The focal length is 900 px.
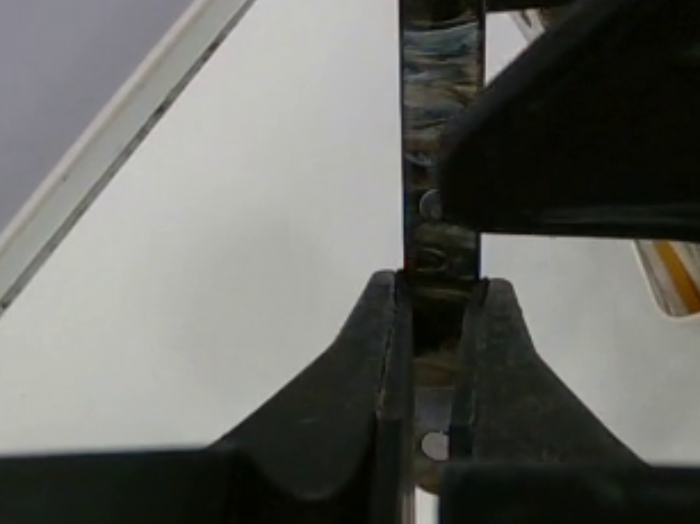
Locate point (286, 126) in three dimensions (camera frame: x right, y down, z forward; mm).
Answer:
(-41, -91, 601)

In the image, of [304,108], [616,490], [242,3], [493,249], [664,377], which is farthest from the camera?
[242,3]

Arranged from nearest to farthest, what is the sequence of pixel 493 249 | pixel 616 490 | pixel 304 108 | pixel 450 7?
pixel 616 490, pixel 450 7, pixel 493 249, pixel 304 108

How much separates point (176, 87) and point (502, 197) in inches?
22.29

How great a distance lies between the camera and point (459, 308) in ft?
0.420

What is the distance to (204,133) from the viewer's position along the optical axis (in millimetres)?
617

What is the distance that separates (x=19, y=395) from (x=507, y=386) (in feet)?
1.861

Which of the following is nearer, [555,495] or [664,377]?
[555,495]

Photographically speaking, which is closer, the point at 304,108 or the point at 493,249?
the point at 493,249

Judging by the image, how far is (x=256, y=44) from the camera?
24.47 inches

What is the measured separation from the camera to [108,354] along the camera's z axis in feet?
1.965

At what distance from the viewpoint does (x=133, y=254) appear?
0.611 m

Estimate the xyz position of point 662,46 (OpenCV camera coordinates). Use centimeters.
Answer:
(3.2, -2.2, 8.6)

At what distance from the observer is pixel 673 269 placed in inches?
15.75

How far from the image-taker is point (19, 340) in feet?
2.032

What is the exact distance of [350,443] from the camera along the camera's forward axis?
81 millimetres

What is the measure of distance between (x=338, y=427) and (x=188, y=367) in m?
0.508

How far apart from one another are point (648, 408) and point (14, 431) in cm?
39.2

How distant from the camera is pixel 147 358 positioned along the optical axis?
0.591 meters

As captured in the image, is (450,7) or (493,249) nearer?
(450,7)

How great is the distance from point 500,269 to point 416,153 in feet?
1.382

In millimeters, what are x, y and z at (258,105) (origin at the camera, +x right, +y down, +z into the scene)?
(-60, -106, 610)

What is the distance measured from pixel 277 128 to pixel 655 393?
295mm
